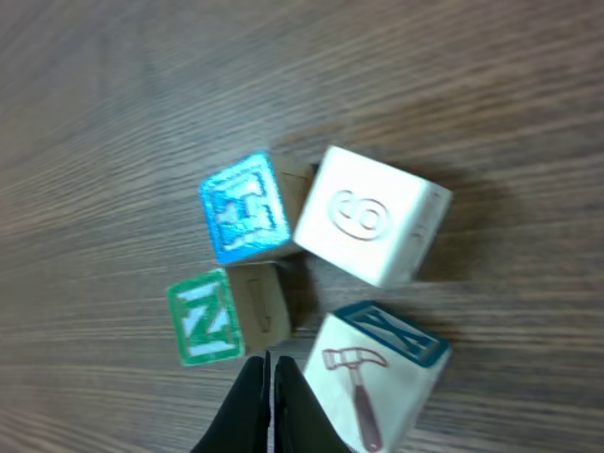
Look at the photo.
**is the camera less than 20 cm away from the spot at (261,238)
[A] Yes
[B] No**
A

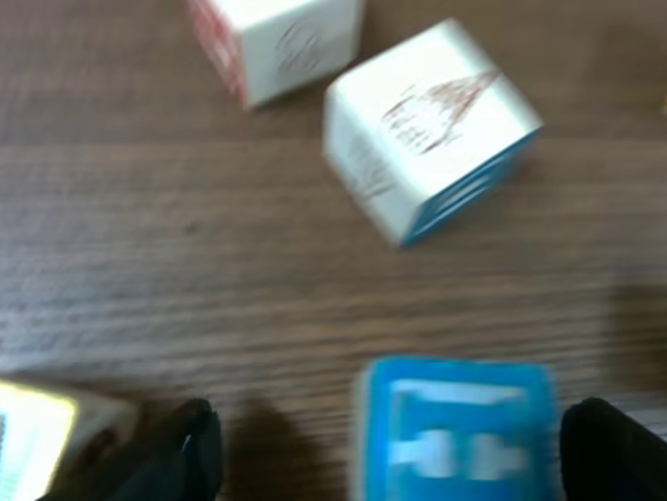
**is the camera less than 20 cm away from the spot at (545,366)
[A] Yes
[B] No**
A

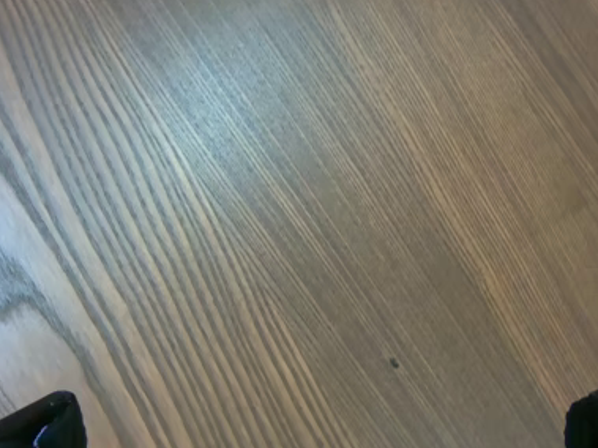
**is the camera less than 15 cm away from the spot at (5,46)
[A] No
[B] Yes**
A

